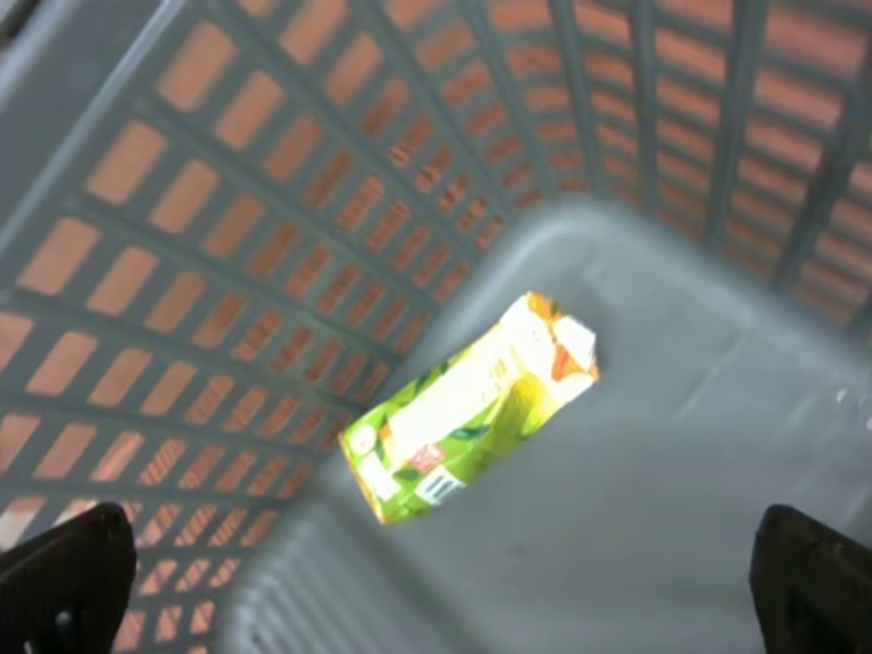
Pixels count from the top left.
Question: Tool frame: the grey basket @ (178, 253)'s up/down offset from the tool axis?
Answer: up: 0.004 m

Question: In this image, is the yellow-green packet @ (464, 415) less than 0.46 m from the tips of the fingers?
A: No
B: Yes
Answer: B

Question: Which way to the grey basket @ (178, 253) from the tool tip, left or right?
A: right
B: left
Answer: B

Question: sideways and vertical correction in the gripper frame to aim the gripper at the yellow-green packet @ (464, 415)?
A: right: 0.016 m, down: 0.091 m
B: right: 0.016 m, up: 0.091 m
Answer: A

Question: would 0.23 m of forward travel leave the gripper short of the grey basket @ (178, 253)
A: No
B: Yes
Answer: A

